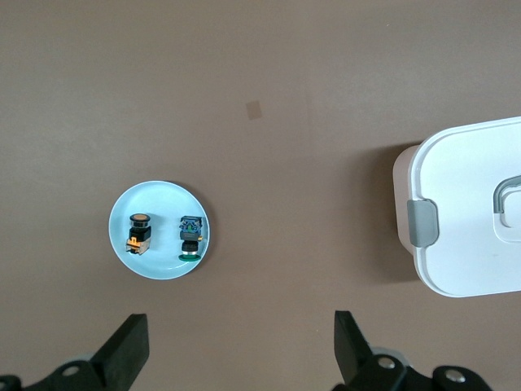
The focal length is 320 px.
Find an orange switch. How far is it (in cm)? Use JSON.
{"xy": [137, 233], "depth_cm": 55.2}
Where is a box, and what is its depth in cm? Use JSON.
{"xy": [472, 212], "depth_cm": 41.7}
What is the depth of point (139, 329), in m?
0.139
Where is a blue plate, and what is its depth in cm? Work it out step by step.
Pixel: (162, 200)
Edge pixels: (108, 230), (209, 230)
Size in pixels = 209 - 108 = 101 px
Actual size ~ 18.3 cm
Depth = focal length * actual size / size in pixels = 320 * 18.3 / 101 = 58.0 cm
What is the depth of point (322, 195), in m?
0.573
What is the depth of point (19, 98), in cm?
55.5
